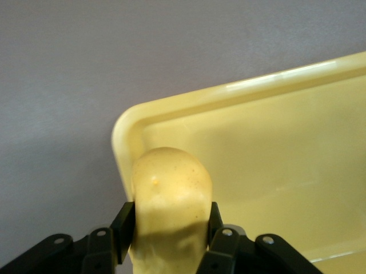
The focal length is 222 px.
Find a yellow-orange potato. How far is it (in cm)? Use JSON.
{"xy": [170, 199], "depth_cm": 12.3}
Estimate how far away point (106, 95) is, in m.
0.242
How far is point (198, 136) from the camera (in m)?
0.250
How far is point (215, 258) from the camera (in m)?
0.088
